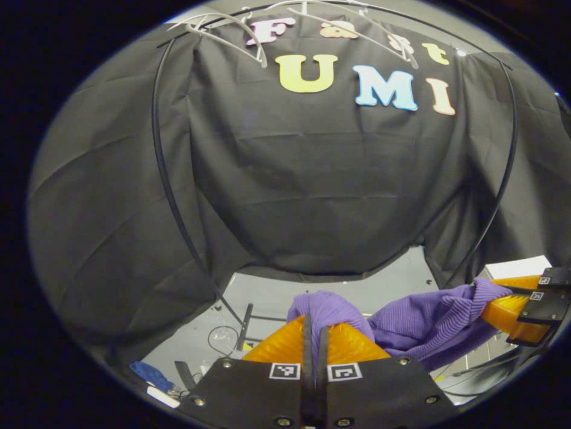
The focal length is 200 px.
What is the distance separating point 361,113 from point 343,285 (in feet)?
3.567

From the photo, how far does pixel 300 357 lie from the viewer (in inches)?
2.89

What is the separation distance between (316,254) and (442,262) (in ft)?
3.034

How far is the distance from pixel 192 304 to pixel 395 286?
127.4 centimetres

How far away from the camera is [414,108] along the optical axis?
65.8 centimetres

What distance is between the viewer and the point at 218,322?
0.909 metres

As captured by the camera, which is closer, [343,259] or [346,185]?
[346,185]

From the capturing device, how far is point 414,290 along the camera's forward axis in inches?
37.68

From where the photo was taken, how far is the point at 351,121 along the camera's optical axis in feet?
2.464

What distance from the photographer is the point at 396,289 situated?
990 millimetres

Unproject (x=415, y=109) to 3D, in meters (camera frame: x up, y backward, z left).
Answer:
(0.586, -0.646, -0.603)

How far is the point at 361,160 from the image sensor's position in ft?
2.711

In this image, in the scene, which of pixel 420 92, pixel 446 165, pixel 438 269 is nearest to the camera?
pixel 420 92

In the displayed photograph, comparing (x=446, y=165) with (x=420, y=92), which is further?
(x=446, y=165)

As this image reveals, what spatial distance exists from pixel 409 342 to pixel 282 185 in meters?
0.897

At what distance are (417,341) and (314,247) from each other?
3.288 feet

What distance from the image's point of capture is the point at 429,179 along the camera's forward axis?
802 mm

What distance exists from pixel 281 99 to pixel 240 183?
51.2 cm

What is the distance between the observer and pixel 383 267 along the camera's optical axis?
3.786ft

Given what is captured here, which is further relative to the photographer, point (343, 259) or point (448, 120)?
point (343, 259)

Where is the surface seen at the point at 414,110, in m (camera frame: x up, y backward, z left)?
(0.573, -0.647, -0.589)

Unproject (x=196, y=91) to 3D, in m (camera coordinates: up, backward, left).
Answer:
(0.763, -0.784, 0.519)

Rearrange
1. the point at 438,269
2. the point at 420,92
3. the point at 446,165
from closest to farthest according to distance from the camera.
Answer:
the point at 420,92, the point at 446,165, the point at 438,269
